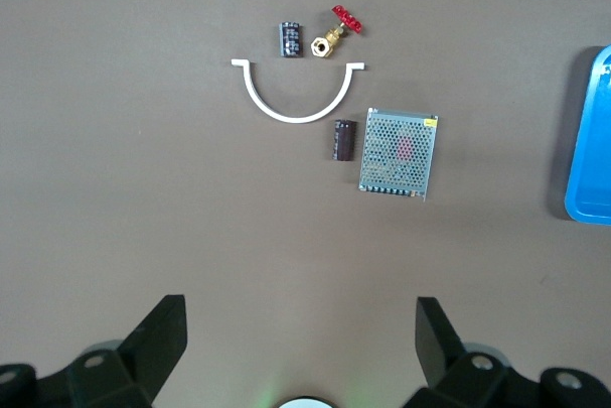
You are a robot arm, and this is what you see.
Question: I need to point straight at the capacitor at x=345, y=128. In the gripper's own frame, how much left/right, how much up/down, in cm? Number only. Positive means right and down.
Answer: [4.0, -8.8]

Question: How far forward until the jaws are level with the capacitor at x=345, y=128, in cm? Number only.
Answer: 43.2

